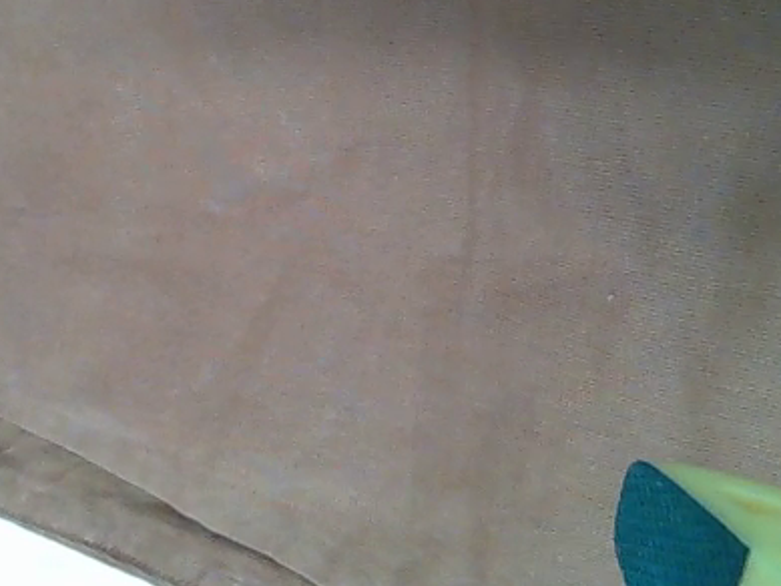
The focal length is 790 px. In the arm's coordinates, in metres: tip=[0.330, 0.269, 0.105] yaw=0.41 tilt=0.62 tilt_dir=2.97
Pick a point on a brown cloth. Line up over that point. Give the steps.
Brown cloth: at (314, 137)
Going straight down, the gripper lands at: (512, 320)
Gap right in the picture: about -0.049 m
Gap up in the picture: about 0.039 m
Picture right, in the arm's axes = (cos(yaw), sin(yaw)) = (cos(0.41), sin(0.41)) = (0.917, 0.399)
Picture up, in the arm's axes = (-sin(yaw), cos(yaw)) = (-0.399, 0.917)
Move = gap right * picture right + gap up * picture up = -0.049 * (0.917, 0.399) + 0.039 * (-0.399, 0.917) = (-0.060, 0.016) m
Goal = tip + move = (0.330, 0.269) + (-0.060, 0.016) = (0.270, 0.285) m
Distance to move = sqrt((-0.060)^2 + 0.016^2) = 0.062 m
Lined up before moving (within 0.02 m)? 0.062 >= 0.02, so no
